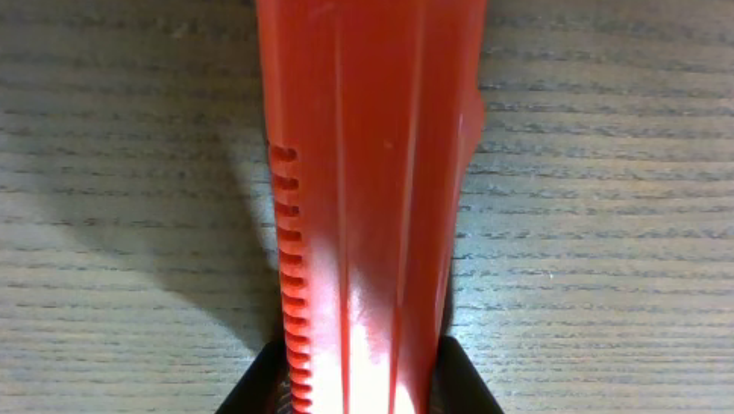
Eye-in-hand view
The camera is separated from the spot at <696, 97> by 6.8 cm.
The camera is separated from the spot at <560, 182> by 7.5 cm.
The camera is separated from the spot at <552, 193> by 7.7 cm.
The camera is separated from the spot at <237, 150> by 6.7 cm.
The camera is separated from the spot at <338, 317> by 7.4 cm.
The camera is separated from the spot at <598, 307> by 9.5 cm.
